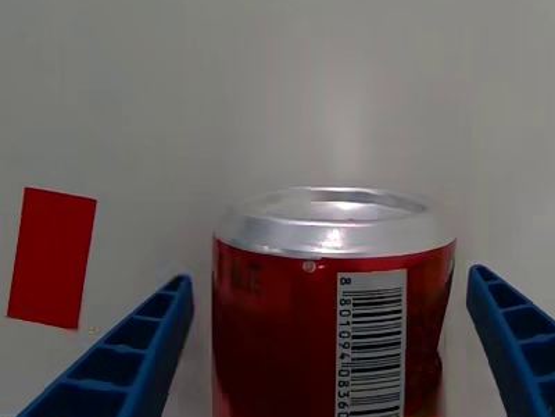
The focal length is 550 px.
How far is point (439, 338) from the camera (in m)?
0.107
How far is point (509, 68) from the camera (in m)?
0.148
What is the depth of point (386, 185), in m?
0.147
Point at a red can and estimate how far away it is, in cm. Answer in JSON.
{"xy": [335, 377], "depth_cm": 9.5}
